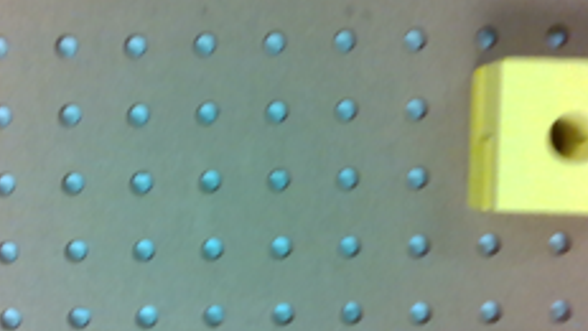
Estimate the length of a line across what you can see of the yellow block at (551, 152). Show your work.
True span ~ 4.9 cm
Edges: (551, 59), (551, 212)
Apparent span = 212 - 59 = 153 px
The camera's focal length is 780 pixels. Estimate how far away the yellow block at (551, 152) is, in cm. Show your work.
Depth = focal length * true span / apparent span = 780 * 4.9 / 153 = 25.0 cm
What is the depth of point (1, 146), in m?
0.286
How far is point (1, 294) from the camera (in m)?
0.289
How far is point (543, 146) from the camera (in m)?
0.254
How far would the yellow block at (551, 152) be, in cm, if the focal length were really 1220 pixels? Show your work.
Depth = focal length * true span / apparent span = 1220 * 4.9 / 153 = 39.1 cm
